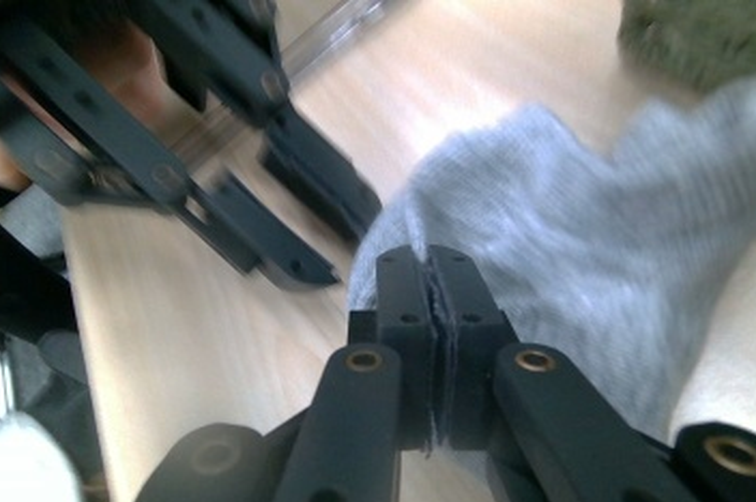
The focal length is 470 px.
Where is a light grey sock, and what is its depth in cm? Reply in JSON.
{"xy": [602, 239], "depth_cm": 9.7}
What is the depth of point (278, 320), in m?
0.144
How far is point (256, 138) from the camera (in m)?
0.185
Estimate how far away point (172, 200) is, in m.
0.110
